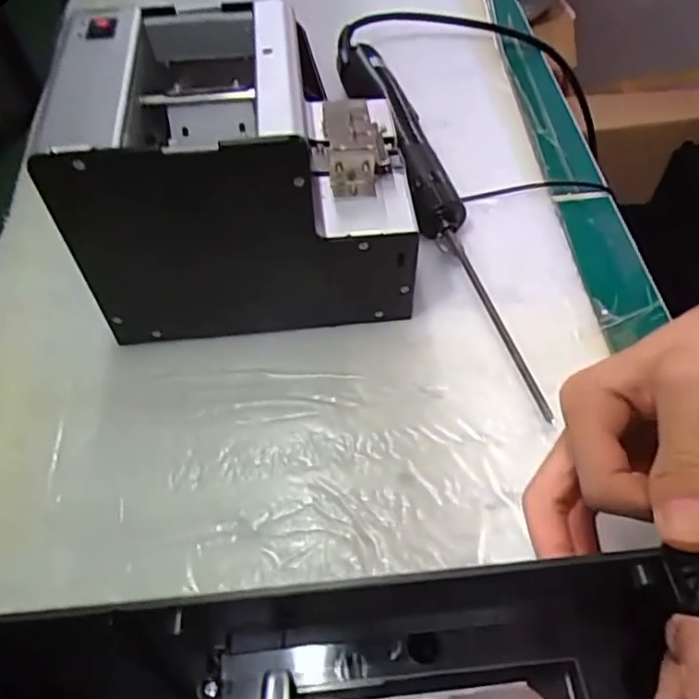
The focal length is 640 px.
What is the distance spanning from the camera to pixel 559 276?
1.382ft

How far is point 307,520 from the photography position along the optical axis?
1.077 feet

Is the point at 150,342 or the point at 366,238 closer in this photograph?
the point at 366,238

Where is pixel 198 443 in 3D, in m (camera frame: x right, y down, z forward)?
(-0.083, 0.052, 0.357)

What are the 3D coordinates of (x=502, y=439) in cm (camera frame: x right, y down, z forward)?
(8.4, 4.9, 35.2)

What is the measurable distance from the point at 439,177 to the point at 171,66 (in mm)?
177

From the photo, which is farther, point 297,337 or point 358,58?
point 358,58

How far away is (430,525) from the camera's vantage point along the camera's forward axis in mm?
324

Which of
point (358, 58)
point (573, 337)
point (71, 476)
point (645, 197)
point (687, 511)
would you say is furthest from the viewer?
point (645, 197)

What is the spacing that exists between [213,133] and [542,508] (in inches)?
9.86

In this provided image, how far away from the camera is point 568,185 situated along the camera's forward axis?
470mm

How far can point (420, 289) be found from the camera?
15.98 inches

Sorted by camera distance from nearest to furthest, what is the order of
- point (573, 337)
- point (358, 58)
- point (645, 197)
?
point (573, 337) → point (358, 58) → point (645, 197)

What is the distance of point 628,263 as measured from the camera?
0.434m

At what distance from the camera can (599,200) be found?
0.470 metres

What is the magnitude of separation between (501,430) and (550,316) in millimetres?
89

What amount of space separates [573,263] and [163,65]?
28.3cm

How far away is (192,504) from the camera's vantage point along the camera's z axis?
33.5cm

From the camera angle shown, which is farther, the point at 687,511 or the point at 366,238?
the point at 366,238

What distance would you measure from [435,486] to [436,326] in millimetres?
104

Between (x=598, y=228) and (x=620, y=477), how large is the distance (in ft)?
0.920

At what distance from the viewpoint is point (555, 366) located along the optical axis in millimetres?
371

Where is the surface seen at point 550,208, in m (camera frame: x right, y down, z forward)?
(0.144, -0.101, 0.459)
